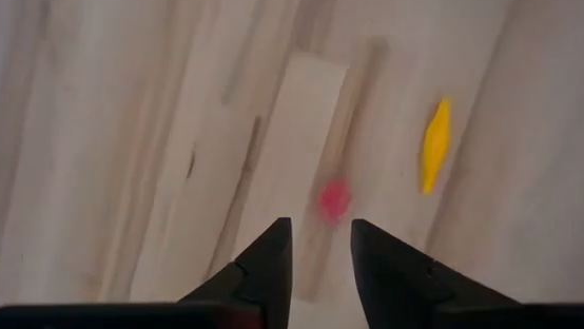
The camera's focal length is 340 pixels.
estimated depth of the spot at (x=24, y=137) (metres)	0.266
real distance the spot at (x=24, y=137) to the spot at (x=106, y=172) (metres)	0.072
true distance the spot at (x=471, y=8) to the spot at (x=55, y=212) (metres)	0.349
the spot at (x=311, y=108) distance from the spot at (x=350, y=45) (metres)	0.052
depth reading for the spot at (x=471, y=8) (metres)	0.241
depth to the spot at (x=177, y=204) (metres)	0.262
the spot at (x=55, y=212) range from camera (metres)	0.268
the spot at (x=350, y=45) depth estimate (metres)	0.248
